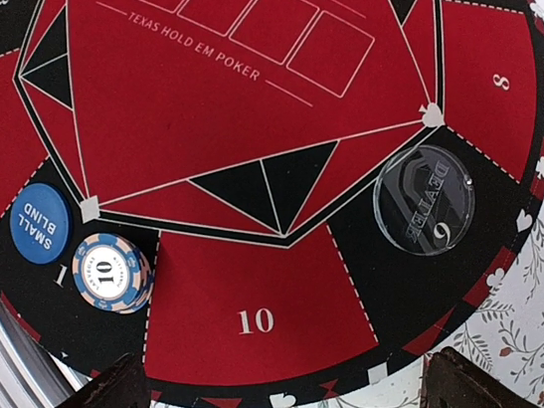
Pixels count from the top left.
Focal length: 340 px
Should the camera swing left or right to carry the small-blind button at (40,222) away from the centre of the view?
right

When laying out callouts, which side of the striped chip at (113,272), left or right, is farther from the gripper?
left

